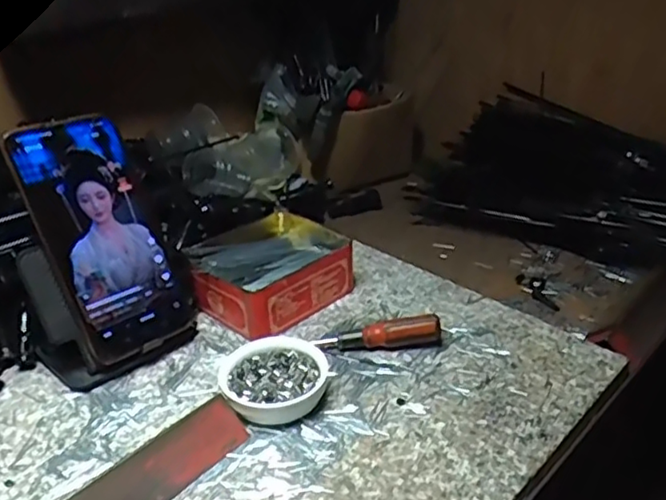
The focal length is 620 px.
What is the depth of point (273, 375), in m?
0.421
